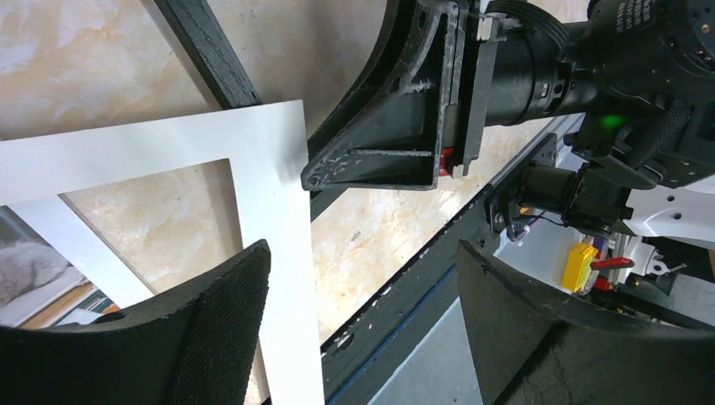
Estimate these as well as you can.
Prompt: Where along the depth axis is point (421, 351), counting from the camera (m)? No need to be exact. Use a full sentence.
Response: Relative to the camera, point (421, 351) sits at a depth of 0.46 m.

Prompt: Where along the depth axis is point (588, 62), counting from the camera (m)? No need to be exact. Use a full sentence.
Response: Relative to the camera, point (588, 62) sits at a depth of 0.19 m.

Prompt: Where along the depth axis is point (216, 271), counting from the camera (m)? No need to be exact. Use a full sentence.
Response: Relative to the camera, point (216, 271) sits at a depth of 0.11 m.

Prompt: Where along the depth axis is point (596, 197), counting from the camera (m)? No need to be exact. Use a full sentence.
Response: Relative to the camera, point (596, 197) sits at a depth of 0.43 m.

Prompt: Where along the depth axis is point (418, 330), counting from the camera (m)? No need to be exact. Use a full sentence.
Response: Relative to the camera, point (418, 330) sits at a depth of 0.44 m.

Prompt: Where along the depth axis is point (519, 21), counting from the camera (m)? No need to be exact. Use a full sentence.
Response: Relative to the camera, point (519, 21) sits at a depth of 0.20 m.

